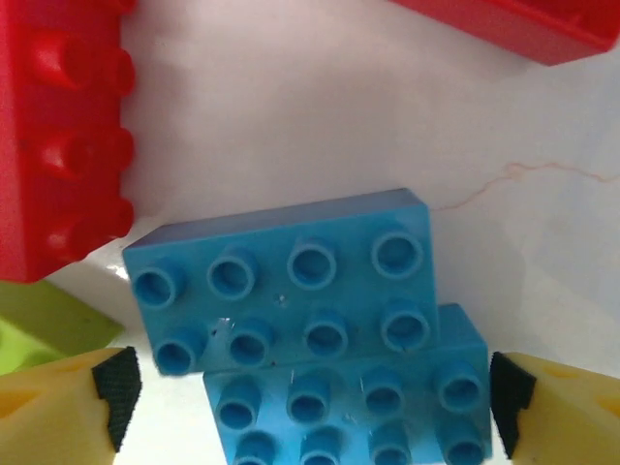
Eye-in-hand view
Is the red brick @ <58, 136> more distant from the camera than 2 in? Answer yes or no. Yes.
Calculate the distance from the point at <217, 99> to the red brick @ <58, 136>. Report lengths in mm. 34 mm.
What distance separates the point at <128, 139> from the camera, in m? 0.085 m.
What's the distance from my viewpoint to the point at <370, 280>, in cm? 7.6 cm.
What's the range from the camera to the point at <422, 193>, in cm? 9.1 cm.
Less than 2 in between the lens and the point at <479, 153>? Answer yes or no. No.
